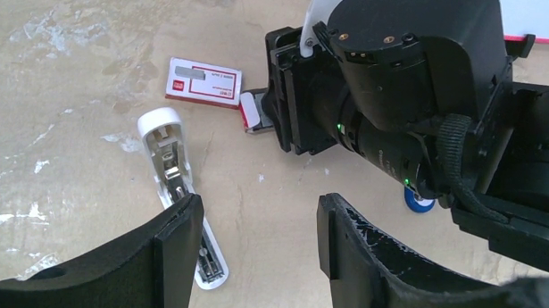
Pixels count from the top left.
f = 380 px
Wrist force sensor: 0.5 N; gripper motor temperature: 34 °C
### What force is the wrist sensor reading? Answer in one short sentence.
The wrist force sensor reads 0.5 N.

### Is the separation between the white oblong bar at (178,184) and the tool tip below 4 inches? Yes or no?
No.

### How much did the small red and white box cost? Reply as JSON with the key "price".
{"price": "can't tell from the photo"}

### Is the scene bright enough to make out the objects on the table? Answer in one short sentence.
Yes, the scene is brightly lit and the objects are easy to make out.

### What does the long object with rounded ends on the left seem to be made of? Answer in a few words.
White plastic with metal parts

